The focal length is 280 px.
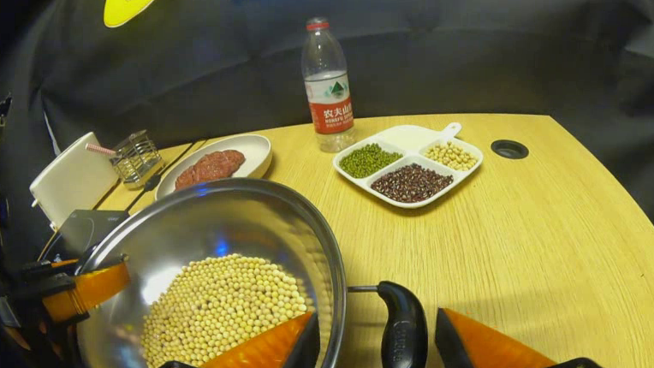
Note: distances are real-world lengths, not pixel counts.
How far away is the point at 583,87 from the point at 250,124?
68.1cm

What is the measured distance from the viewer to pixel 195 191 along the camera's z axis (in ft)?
0.838

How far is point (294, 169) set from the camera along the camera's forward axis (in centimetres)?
39.5

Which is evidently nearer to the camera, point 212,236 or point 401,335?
point 401,335

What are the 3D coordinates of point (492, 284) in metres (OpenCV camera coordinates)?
(0.124, 0.086, 0.168)

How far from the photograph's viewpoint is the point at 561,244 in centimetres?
17.1

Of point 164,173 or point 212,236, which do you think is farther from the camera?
point 164,173

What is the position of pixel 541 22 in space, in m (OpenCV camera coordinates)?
(0.340, -0.332, 0.278)

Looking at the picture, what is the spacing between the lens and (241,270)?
0.240 metres

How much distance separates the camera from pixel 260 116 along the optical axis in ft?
1.805

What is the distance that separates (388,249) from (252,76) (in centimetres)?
45.7

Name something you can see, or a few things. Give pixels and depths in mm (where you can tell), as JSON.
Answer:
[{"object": "water bottle", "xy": [329, 86]}, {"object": "pot", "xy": [225, 232], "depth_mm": 260}]

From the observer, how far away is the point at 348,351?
0.158 metres

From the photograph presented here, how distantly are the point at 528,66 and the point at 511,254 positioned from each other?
0.396 m

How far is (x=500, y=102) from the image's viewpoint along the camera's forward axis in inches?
15.94

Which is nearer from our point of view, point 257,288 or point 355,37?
point 257,288

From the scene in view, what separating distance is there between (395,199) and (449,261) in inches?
3.55

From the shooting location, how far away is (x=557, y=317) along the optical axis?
4.77 inches
